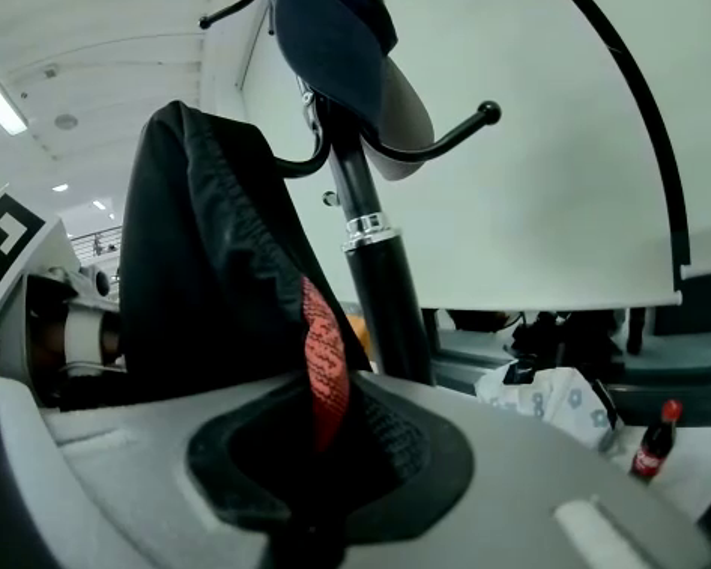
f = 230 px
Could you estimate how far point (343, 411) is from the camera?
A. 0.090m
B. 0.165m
A
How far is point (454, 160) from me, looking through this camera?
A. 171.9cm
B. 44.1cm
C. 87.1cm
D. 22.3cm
B
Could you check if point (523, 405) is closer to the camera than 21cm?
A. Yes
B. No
B
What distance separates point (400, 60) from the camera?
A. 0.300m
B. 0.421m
B
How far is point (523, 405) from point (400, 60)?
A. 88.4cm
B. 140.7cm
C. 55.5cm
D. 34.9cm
A
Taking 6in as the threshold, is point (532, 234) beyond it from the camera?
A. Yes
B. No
A
